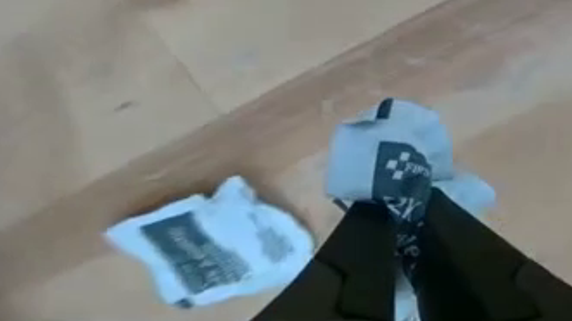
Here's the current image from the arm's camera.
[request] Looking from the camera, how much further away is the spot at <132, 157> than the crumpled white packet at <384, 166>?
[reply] The spot at <132, 157> is farther by 7.5 cm.
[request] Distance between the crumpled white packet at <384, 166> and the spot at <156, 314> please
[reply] 14.1 cm
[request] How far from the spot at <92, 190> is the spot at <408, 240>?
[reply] 11.8 cm or so.
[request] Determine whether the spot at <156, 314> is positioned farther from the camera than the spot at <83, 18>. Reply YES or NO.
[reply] YES
